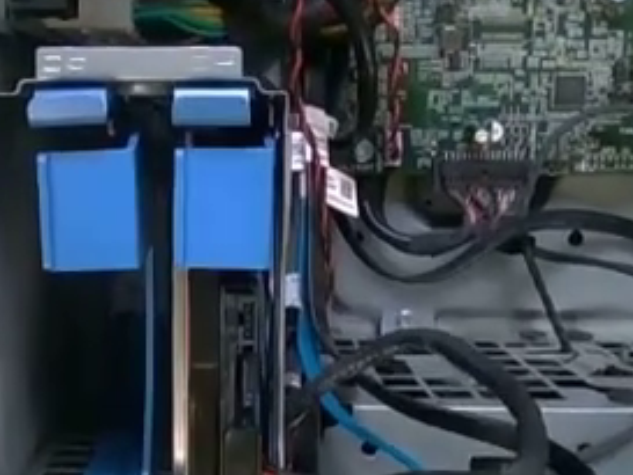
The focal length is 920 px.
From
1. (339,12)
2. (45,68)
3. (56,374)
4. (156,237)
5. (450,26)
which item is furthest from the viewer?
(450,26)

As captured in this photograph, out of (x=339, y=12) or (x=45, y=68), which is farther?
(x=339, y=12)

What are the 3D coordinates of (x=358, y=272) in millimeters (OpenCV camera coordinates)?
(15, 13, 352)

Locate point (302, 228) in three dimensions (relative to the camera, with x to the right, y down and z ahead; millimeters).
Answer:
(-5, -3, 274)

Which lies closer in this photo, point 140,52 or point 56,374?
point 140,52

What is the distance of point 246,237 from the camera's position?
199 millimetres

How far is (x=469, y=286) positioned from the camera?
35.8cm

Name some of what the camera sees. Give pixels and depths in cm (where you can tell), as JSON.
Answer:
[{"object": "blue cable", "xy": [358, 432]}, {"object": "disk", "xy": [242, 383], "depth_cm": 20.8}]

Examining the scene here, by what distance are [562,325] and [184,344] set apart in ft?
0.630

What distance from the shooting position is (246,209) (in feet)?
0.651

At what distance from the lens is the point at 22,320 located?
0.243 metres

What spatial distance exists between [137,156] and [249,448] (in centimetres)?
7.0

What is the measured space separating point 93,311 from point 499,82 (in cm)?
16.8

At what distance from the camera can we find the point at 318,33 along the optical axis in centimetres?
28.5

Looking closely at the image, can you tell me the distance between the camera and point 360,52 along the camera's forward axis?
0.268 meters

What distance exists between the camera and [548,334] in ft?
1.196

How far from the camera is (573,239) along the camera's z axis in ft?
1.194
